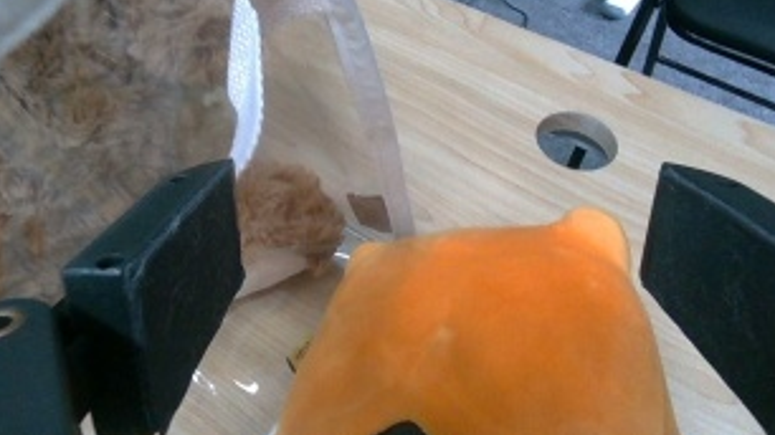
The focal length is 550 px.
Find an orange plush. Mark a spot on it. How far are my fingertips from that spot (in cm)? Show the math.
Where the fingertips would meet: pixel (430, 201), depth ~ 11.2 cm
Orange plush: pixel (485, 373), depth ~ 14.9 cm
Ahead = object depth - fingertip depth = 14.9 - 11.2 = 3.7 cm
Right of the fingertips ~ 1.8 cm
Down from the fingertips ~ 4.9 cm
Straight-line distance = sqrt(ahead**2 + right**2 + down**2) = sqrt(3.7**2 + 1.8**2 + 4.9**2) = 6.4 cm
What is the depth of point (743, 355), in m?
0.075
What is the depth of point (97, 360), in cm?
6.5
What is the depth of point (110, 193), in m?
0.230
